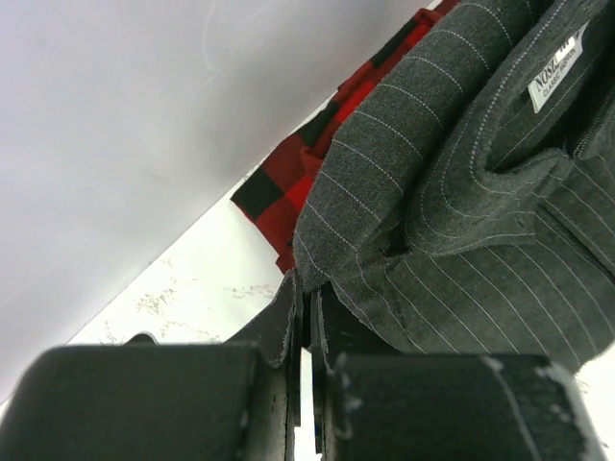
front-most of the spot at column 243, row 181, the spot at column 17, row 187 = The spot at column 17, row 187.
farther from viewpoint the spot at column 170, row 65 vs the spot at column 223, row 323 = The spot at column 223, row 323.
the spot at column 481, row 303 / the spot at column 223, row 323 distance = 19.0 centimetres.
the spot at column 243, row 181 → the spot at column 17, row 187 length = 16.4 centimetres.
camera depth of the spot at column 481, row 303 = 21.1 centimetres.
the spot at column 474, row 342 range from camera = 21.3 centimetres.
